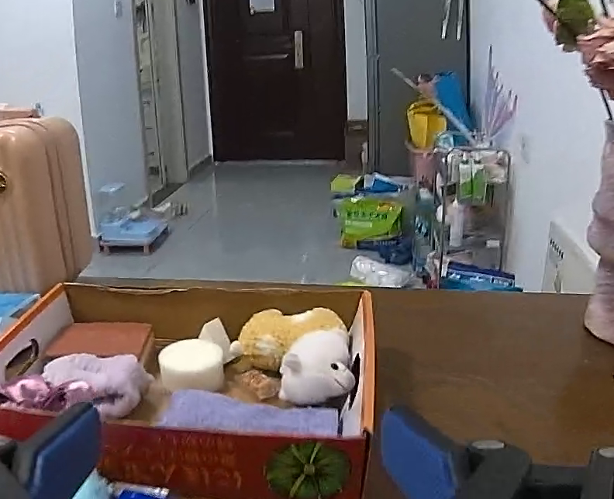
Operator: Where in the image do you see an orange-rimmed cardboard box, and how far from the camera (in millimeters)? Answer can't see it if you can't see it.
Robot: <165, 452>, 364 mm
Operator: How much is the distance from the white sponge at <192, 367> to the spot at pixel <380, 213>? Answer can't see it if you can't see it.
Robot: 2436 mm.
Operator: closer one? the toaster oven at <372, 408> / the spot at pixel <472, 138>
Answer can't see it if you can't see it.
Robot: can't see it
